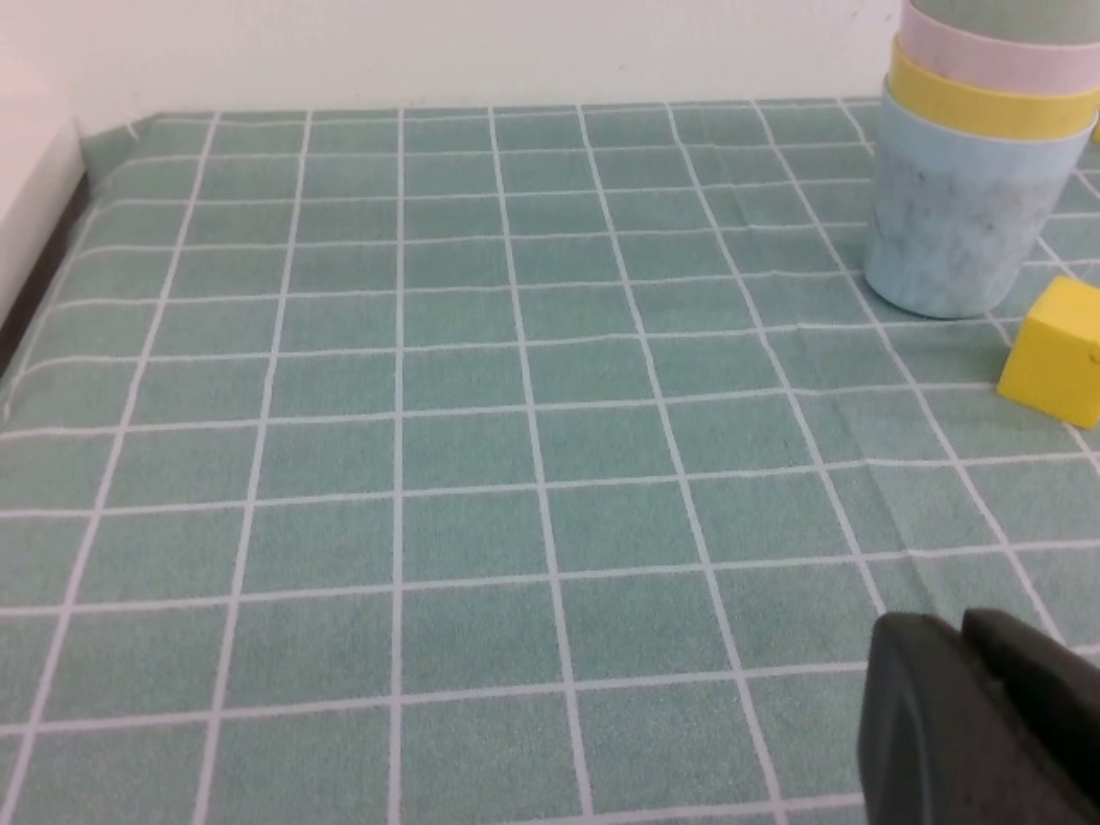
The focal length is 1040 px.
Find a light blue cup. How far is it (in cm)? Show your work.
Position in the image: (965, 201)
Edge pixels: (874, 197), (1041, 228)
Size in the image = √((1041 - 874)² + (228 - 197)²) = 170 px
Real size ≈ 6.3 cm
Depth = focal length · real size / size in the image = 1040 · 6.3 / 170 = 38.5 cm
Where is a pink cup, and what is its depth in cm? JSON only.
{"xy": [959, 55], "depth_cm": 35.4}
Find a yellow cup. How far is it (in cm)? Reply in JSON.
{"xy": [959, 107], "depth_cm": 36.4}
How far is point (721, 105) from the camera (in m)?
0.576
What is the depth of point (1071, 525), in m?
0.340
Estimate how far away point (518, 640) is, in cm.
29.9
